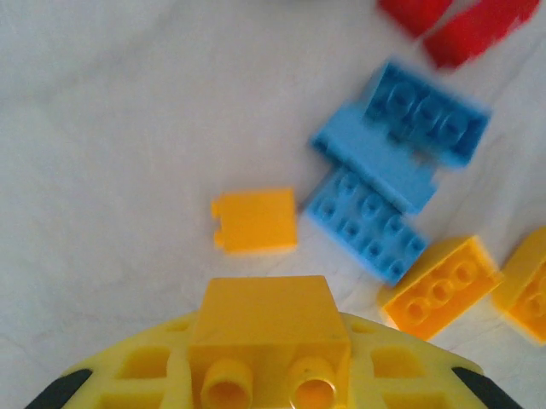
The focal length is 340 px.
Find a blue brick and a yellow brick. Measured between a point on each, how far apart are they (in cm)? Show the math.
Blue brick: at (442, 123), depth ≈ 17.3 cm
Yellow brick: at (257, 219), depth ≈ 17.2 cm
Offset across the image ≈ 10.8 cm
Depth offset = 17.3 - 17.2 = 0.1 cm
Total distance = sqrt(offset across the image^2 + depth offset^2) = sqrt(10.8^2 + 0.1^2) = 10.8 cm
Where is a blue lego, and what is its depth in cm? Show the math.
Position in the image: (345, 206)
Edge pixels: (321, 185), (411, 265)
Size in pixels = sqrt((411 - 321)^2 + (265 - 185)^2) = 120 px
Real size ≈ 6.4 cm
Depth = focal length * real size / size in pixels = 340 * 6.4 / 120 = 18.1 cm
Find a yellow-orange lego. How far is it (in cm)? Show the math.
Position in the image: (455, 273)
Edge pixels: (393, 321), (484, 250)
Size in pixels = sqrt((484 - 393)^2 + (321 - 250)^2) = 115 px
Real size ≈ 6.2 cm
Depth = focal length * real size / size in pixels = 340 * 6.2 / 115 = 18.3 cm
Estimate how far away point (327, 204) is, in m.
0.170
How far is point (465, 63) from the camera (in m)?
0.196
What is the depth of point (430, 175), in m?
0.164
